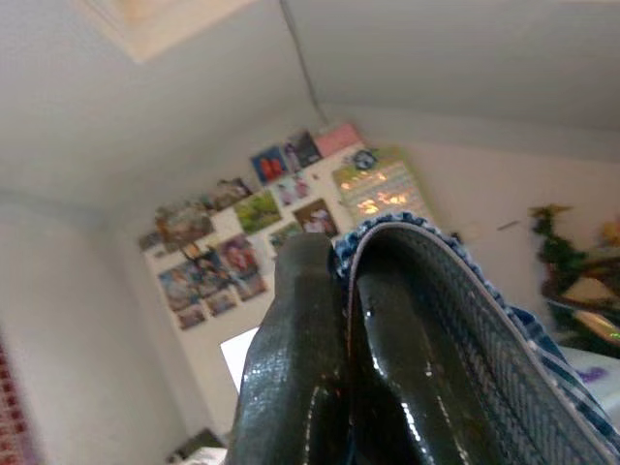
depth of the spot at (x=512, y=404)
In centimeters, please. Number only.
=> 7.8
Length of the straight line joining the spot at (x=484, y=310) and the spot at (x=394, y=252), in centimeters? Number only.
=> 2.2
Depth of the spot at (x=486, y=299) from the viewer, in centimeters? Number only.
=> 8.2
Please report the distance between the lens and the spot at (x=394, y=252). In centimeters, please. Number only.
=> 8.7
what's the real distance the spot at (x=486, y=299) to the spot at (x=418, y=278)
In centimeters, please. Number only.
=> 1.5
